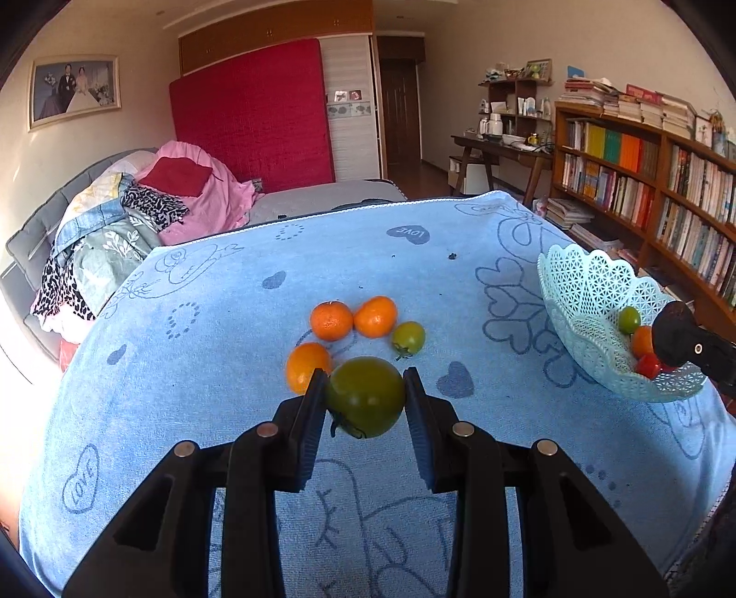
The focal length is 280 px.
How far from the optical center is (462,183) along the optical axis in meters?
2.534

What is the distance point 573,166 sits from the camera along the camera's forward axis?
1.220 m

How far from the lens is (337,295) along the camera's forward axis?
0.314 meters

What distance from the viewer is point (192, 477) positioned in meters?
0.053

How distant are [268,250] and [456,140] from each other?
251.6 cm

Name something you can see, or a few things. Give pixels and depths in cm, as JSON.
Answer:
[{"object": "blue cloth", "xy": [207, 368], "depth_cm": 23.4}, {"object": "small green tomato", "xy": [408, 338], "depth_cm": 22.8}, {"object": "basket", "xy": [584, 295], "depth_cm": 25.0}]

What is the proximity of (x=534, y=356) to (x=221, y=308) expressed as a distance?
33.6 centimetres

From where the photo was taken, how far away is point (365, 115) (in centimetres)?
278.7

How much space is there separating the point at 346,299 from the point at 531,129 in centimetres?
236.3

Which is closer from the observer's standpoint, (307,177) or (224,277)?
(224,277)

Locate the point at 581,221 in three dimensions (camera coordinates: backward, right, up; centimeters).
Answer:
(-130.4, 132.2, 50.6)

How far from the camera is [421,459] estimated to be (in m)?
0.078

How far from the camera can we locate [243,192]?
1844 millimetres

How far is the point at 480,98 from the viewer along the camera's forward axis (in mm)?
2323

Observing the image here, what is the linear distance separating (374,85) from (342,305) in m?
3.460

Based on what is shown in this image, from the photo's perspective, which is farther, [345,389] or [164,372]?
[164,372]

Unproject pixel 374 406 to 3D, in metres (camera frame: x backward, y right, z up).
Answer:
(-0.100, 0.004, -0.038)

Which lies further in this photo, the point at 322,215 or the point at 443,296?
the point at 322,215
